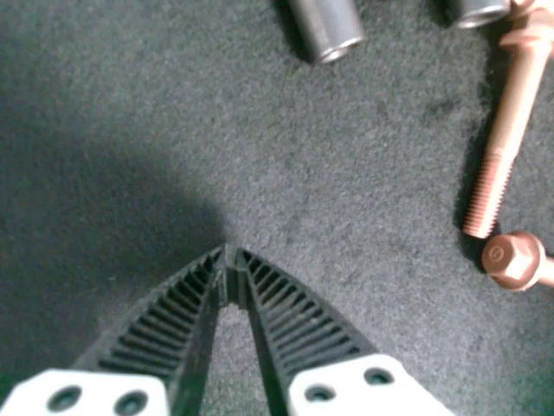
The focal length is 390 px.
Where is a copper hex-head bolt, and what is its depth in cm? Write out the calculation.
Pixel: (514, 259)
Edge pixels: (514, 232), (521, 289)
Apparent span = √((521 - 514)² + (289 - 232)²) = 57 px
Actual span ≈ 2.0 cm
Depth = focal length · actual span / apparent span = 390 · 2.0 / 57 = 13.7 cm
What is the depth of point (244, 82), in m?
0.137
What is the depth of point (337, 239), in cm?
14.1
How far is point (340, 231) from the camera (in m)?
0.141
